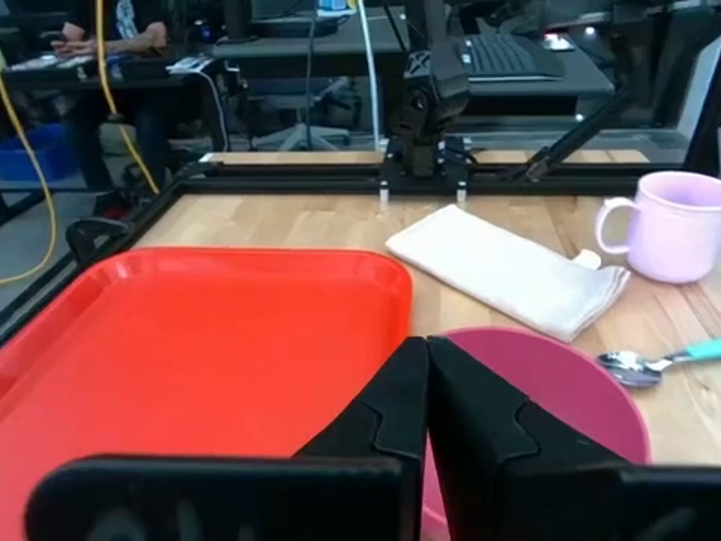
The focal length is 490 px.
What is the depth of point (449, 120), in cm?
63.1
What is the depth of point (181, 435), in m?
0.366
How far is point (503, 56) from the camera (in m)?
1.017
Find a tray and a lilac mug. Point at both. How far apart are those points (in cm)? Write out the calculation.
Tray: at (202, 352), depth: about 44.0 cm
Lilac mug: at (676, 257), depth: about 47.0 cm
Gap across the image: about 45.9 cm
Depth gap = 47.0 - 44.0 = 3.0 cm
Total distance = sqrt(gap across the image^2 + depth gap^2) = sqrt(45.9^2 + 3.0^2) = 46.0 cm
